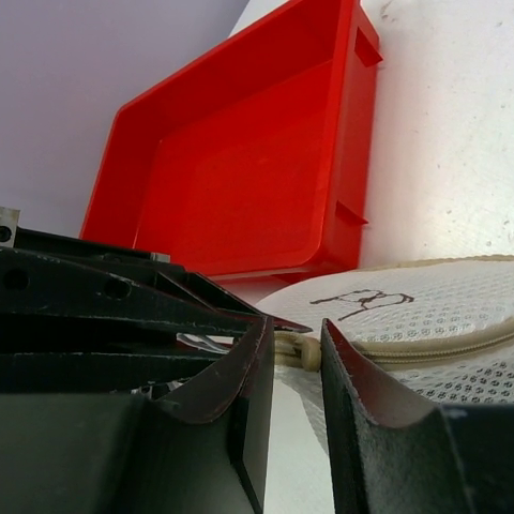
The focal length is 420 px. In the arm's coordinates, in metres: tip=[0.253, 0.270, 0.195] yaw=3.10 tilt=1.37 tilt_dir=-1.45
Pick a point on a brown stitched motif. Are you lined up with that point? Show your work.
Brown stitched motif: at (369, 299)
Where the gripper would land if lowered vertically: (473, 380)
Gap right in the image ≈ -0.005 m
Gap up in the image ≈ 0.025 m
Image right, in the arm's axes = (cos(yaw), sin(yaw)) = (cos(3.10), sin(3.10)) = (-0.999, 0.042)
Image up, in the arm's axes = (-sin(yaw), cos(yaw)) = (-0.042, -0.999)
Move = gap right * image right + gap up * image up = -0.005 * (-0.999, 0.042) + 0.025 * (-0.042, -0.999) = (0.004, -0.025) m
New position = tip + move = (0.253, 0.270) + (0.004, -0.025) = (0.257, 0.245) m
Distance to move = sqrt(0.004^2 + (-0.025)^2) = 0.025 m
Lined up (within 0.02 m)? 0.025 >= 0.02, so no
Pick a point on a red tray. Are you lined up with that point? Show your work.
Red tray: at (233, 166)
Where the gripper would land if lowered vertically: (473, 380)
Gap right in the image ≈ -0.243 m
Gap up in the image ≈ 0.288 m
Image right, in the arm's axes = (cos(yaw), sin(yaw)) = (cos(3.10), sin(3.10)) = (-0.999, 0.042)
Image up, in the arm's axes = (-sin(yaw), cos(yaw)) = (-0.042, -0.999)
Move = gap right * image right + gap up * image up = -0.243 * (-0.999, 0.042) + 0.288 * (-0.042, -0.999) = (0.231, -0.298) m
New position = tip + move = (0.253, 0.270) + (0.231, -0.298) = (0.484, -0.028) m
Distance to move = sqrt(0.231^2 + (-0.298)^2) = 0.377 m
Lined up (within 0.02 m)? 0.377 >= 0.02, so no
